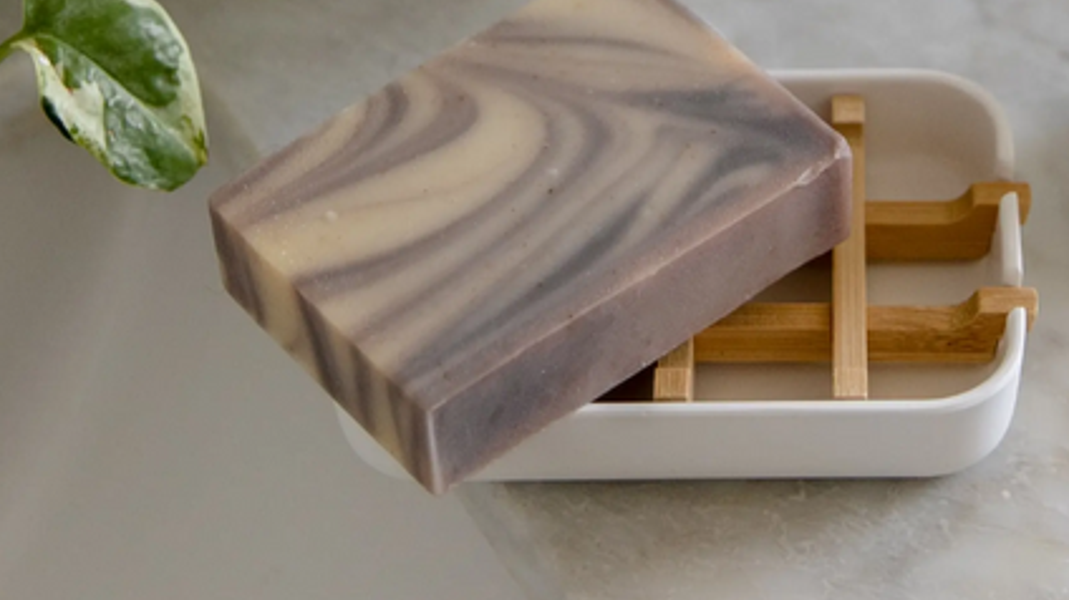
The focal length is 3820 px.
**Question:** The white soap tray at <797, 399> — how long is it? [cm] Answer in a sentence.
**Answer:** The length of the white soap tray at <797, 399> is about 13.3 cm.

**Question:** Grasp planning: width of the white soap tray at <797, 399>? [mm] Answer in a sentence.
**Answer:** The physical width of the white soap tray at <797, 399> comes out to 83 mm.

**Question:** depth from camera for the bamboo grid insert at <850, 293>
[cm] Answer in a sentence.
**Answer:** The bamboo grid insert at <850, 293> has a depth from the camera of 73.8 cm.

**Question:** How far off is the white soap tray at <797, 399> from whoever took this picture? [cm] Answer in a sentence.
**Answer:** The white soap tray at <797, 399> sits 72.5 cm from the camera.

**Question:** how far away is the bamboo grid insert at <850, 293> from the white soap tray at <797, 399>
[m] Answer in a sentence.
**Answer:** The Euclidean distance from the white soap tray at <797, 399> to the bamboo grid insert at <850, 293> measures 0.025 m.

